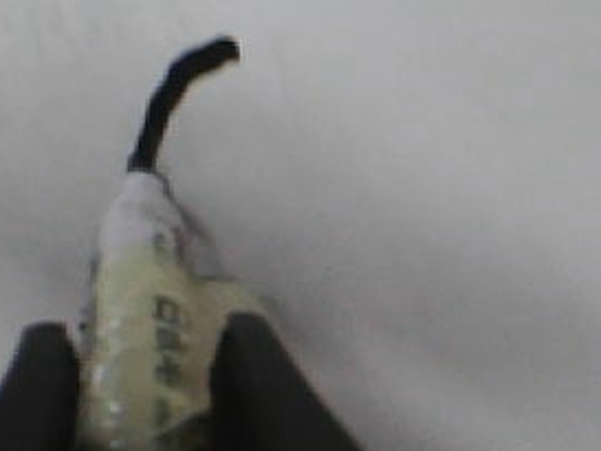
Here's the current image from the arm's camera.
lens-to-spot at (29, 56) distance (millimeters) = 193
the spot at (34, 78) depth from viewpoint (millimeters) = 194
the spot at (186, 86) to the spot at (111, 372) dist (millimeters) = 77
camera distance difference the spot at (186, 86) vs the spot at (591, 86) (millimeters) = 25
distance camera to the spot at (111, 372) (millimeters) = 115
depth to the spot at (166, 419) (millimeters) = 108
